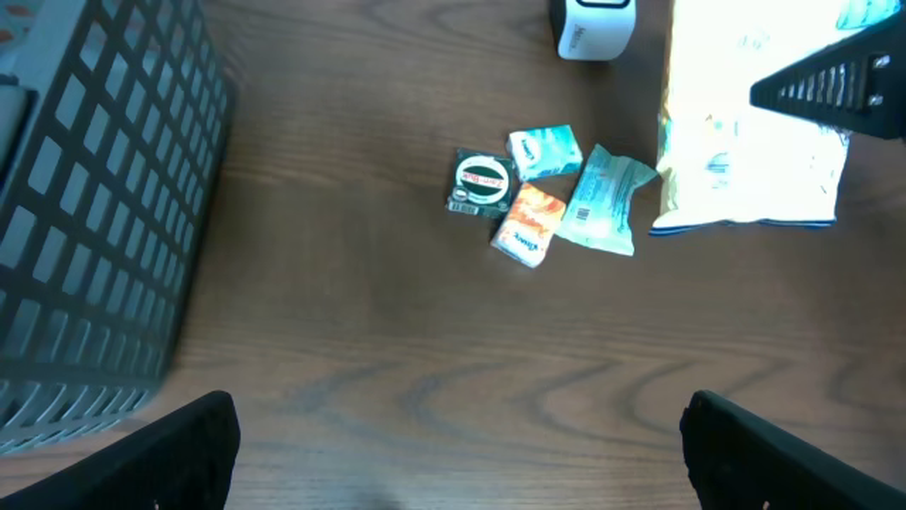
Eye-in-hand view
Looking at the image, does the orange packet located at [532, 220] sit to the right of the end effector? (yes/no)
Yes

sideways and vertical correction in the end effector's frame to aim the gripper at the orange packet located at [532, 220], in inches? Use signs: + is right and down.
3.0, 4.0

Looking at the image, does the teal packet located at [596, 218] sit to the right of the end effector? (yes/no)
Yes

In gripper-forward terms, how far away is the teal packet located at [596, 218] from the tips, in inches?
14.7

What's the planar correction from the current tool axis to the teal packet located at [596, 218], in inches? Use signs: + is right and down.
5.7, 4.0

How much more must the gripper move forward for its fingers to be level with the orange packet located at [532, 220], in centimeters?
36.3

